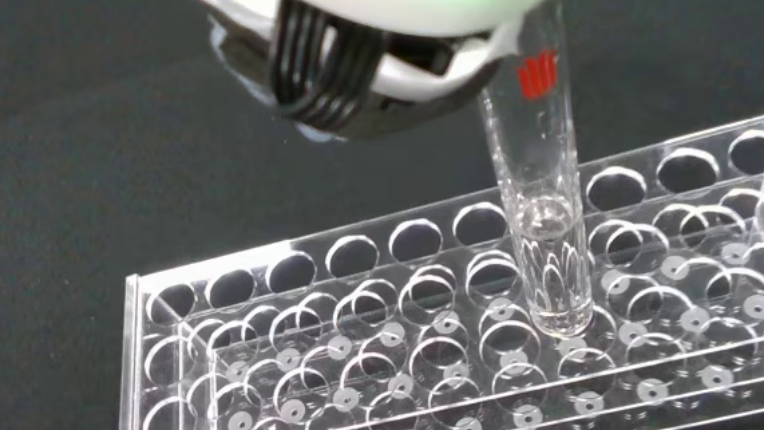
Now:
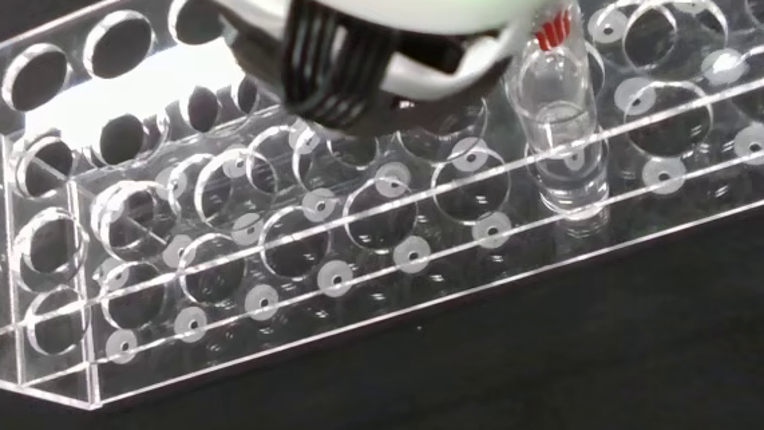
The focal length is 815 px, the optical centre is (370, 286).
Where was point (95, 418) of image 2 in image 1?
out of view
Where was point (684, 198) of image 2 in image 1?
[667, 410]
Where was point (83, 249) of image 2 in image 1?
[219, 402]
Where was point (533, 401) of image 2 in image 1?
out of view
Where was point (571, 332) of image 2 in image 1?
out of view
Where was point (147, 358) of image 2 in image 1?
out of view
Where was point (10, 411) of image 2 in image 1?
out of view
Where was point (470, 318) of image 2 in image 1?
out of view
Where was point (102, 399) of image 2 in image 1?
out of view
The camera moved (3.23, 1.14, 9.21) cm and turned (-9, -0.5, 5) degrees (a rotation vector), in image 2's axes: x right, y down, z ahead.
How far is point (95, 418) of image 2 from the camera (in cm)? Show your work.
Same point in image 1: out of view, so can't triangulate
Estimated depth: about 25.7 cm
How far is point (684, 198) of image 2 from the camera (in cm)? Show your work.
Same point in image 1: (667, 410)
Lens distortion: small
With the camera's turn undone = (667, 410) rotated by (9, 0.5, -5) degrees = (676, 255)
Parallax in y = 255 - 198 = 57 px
Pixels from centre = 255 - 286 = -31 px
Depth = (focal length * move down - pixels from centre * move ahead) / parallax = (815 * 1.14 - (-31) * 9.21) / 57 = (929.1 - (-285.51)) / 57 = 1214.61 / 57 = 21.3 cm
